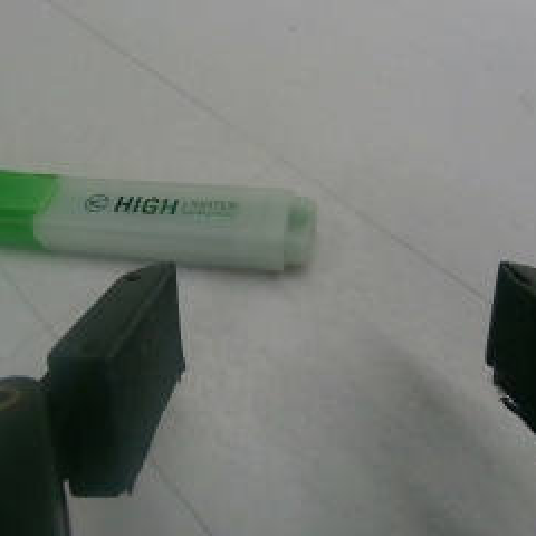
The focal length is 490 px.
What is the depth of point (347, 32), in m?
0.221
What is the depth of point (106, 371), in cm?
6.6
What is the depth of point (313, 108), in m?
0.191
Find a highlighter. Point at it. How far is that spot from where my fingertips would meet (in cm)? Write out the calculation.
Where the fingertips would meet: pixel (330, 295), depth ≈ 11.2 cm
Highlighter: pixel (121, 219), depth ≈ 14.3 cm
Ahead = object depth - fingertip depth = 14.3 - 11.2 = 3.1 cm
Right of the fingertips ≈ -5.9 cm
Down from the fingertips ≈ -2.1 cm
Distance = sqrt(ahead^2 + right^2 + down^2) = sqrt(3.1^2 + (-5.9)^2 + (-2.1)^2) = 7.0 cm
